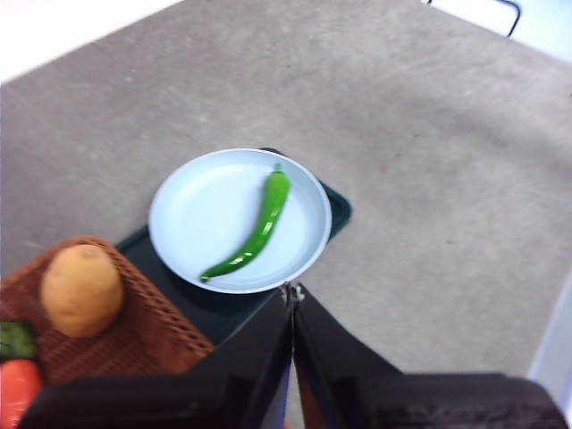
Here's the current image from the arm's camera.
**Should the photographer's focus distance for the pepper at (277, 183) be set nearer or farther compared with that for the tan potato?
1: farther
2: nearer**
1: farther

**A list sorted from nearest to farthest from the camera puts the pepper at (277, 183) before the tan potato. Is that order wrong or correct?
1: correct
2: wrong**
2: wrong

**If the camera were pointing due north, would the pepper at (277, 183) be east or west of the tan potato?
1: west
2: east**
2: east

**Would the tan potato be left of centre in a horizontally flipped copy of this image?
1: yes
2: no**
2: no

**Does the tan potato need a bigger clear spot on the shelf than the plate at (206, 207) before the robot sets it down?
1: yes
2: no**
2: no

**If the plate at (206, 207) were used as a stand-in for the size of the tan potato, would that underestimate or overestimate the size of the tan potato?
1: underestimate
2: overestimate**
2: overestimate

